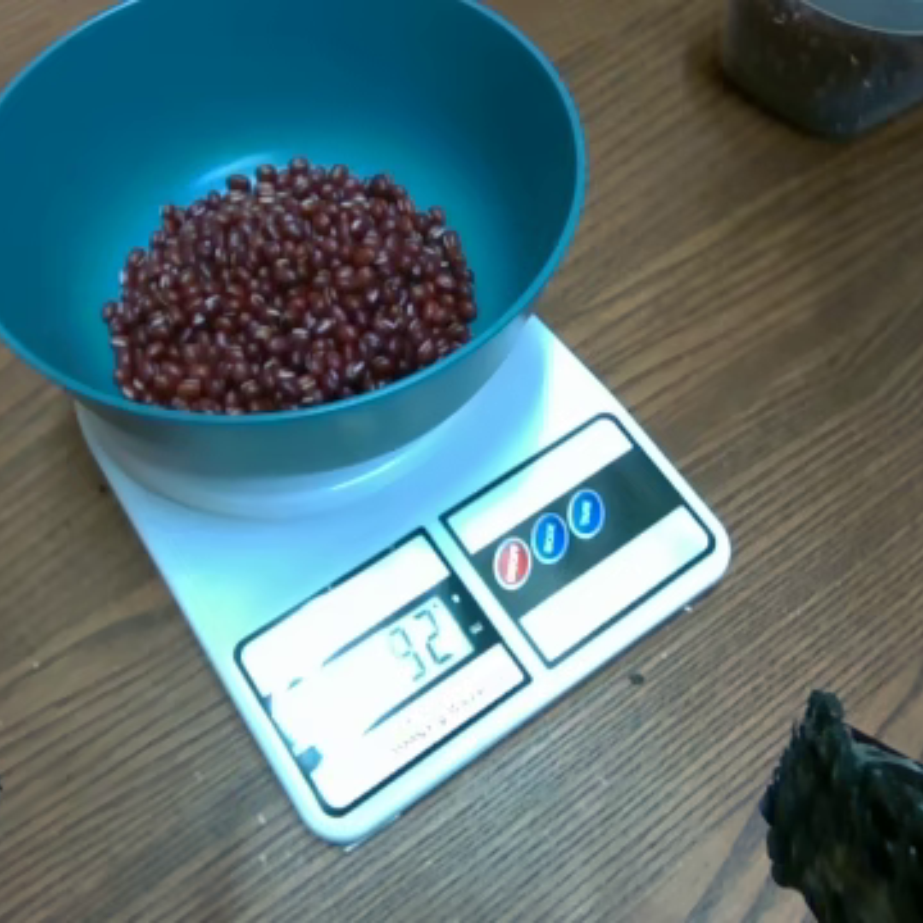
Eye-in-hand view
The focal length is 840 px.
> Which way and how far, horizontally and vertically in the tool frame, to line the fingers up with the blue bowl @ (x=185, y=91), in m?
left: 0.070 metres / up: 0.062 metres
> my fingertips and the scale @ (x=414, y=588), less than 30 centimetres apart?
yes
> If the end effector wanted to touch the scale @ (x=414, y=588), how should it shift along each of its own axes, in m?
right: 0.005 metres / down: 0.070 metres / forward: 0.136 metres
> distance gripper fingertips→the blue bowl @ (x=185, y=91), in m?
around 0.250 metres
